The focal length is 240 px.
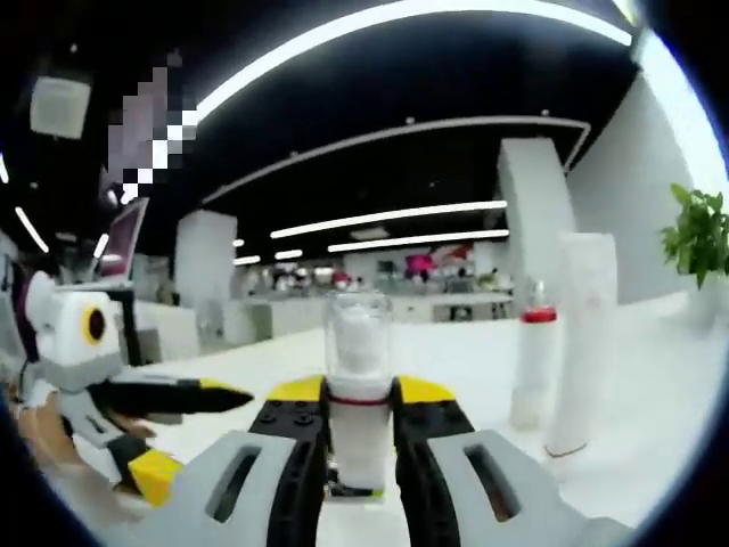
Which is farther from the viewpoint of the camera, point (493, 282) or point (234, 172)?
point (493, 282)

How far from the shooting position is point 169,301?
11.481 ft

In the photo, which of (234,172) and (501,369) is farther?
(234,172)

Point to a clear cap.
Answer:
[358,393]

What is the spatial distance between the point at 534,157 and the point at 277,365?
309.0cm

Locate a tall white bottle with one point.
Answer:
[584, 342]

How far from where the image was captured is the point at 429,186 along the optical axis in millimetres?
3826

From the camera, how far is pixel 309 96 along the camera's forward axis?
2039 millimetres

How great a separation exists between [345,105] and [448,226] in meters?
3.171

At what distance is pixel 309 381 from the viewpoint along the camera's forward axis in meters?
0.098

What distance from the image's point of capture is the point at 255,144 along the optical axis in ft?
9.032

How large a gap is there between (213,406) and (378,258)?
4772mm

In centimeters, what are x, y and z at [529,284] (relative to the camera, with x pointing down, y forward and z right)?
(12.8, 209.9, 174.0)

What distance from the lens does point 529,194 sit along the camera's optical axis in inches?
82.88

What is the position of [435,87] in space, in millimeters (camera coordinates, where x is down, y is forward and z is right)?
(-1828, 1800, 723)

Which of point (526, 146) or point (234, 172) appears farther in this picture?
point (234, 172)

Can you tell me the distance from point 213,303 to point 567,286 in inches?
209.77

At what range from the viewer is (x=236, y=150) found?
2.830 m

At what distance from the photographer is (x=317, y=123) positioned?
2481 mm
